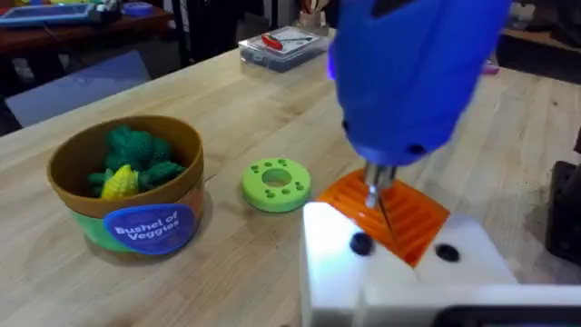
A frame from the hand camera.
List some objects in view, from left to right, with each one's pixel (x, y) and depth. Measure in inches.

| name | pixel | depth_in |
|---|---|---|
| blue tablet | [30, 15] | 48.0 |
| brown toy bucket | [69, 167] | 12.7 |
| green ring | [93, 228] | 11.4 |
| yellow toy corn | [123, 183] | 11.0 |
| green toy broccoli | [147, 154] | 13.4 |
| green ring | [269, 184] | 16.9 |
| clear plastic box | [293, 54] | 28.9 |
| black plastic part | [563, 234] | 14.4 |

